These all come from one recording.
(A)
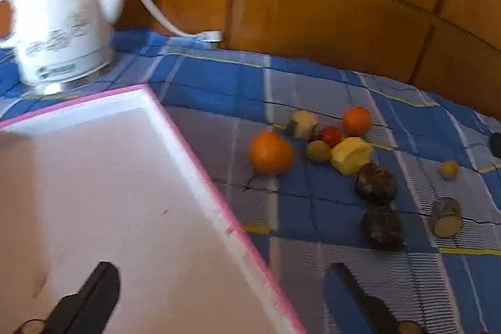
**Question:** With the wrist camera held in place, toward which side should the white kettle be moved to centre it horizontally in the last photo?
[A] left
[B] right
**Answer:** B

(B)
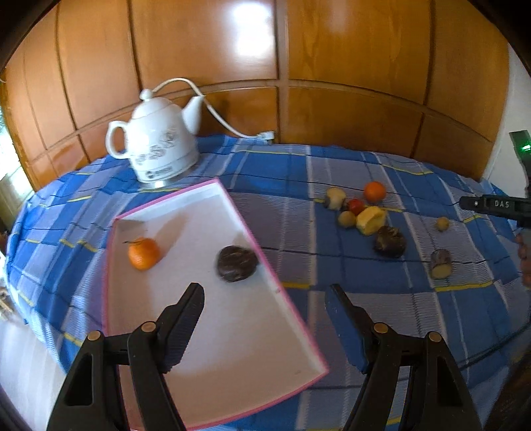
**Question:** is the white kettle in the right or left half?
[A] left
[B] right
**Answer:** A

